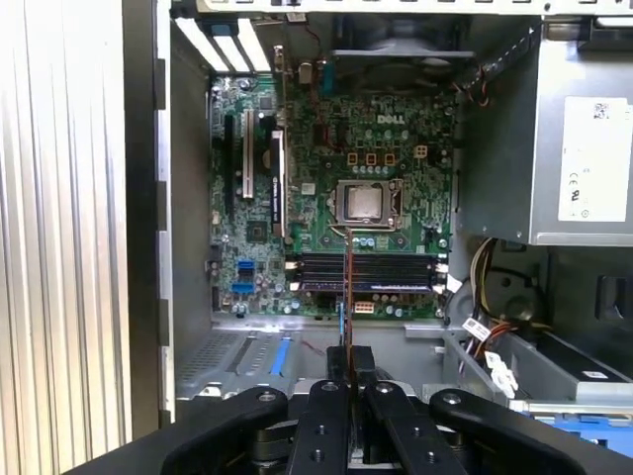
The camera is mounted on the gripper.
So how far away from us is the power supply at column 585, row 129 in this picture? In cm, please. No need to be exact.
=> 25 cm.
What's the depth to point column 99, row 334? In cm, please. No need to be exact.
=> 43 cm.
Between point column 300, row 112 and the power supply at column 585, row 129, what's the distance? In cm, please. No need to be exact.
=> 24 cm.
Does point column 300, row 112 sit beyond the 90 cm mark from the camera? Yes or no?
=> No.
